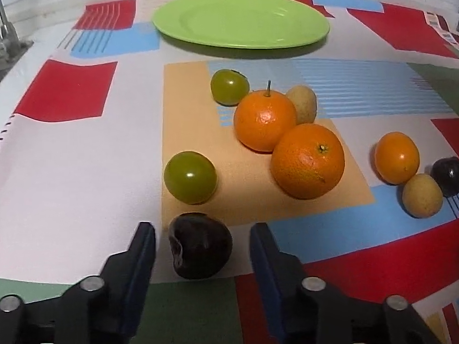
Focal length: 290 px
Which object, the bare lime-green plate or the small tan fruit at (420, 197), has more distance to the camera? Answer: bare lime-green plate
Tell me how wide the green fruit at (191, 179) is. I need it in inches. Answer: 1.1
